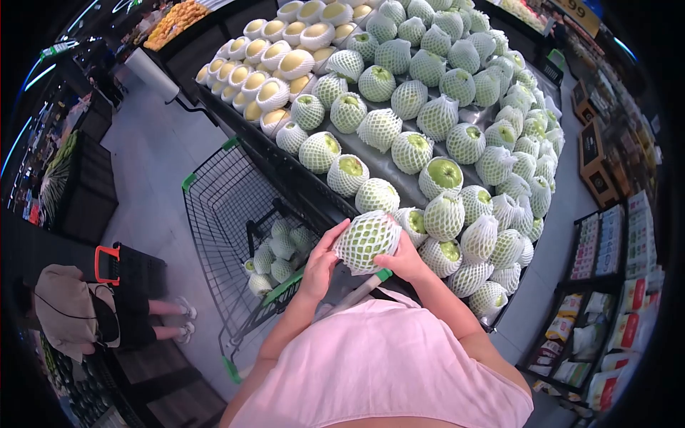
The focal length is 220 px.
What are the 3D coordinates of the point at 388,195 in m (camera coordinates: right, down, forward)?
(0.109, -0.041, 0.463)

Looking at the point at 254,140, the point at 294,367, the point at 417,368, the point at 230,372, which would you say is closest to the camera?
the point at 417,368

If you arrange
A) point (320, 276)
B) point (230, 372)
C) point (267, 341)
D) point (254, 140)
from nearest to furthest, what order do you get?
point (320, 276)
point (267, 341)
point (230, 372)
point (254, 140)

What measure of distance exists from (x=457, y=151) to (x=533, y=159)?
0.906 feet

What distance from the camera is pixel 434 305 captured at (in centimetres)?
34.7

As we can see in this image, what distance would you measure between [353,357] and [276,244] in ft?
2.43

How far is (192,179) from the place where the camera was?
0.85 metres

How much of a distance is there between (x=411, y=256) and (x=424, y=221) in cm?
12.6

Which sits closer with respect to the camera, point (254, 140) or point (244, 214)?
point (254, 140)

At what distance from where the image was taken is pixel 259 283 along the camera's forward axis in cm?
87.1

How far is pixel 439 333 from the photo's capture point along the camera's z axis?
0.826ft

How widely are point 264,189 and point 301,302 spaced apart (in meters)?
0.88

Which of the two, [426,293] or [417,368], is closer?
[417,368]

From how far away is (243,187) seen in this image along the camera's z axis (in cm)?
110.5

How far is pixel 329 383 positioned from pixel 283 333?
7.11 inches

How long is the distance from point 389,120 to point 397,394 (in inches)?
20.19

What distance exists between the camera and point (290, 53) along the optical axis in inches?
20.11

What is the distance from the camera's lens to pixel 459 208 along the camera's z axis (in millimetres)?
390

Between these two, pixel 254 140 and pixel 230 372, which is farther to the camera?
pixel 254 140

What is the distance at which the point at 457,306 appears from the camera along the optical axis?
34.7 centimetres

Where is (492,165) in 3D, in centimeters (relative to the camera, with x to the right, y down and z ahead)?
(34.7, -10.8, 39.4)

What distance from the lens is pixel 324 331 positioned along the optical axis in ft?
0.99

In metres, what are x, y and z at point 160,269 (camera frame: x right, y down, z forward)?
(-1.438, 0.451, 1.316)
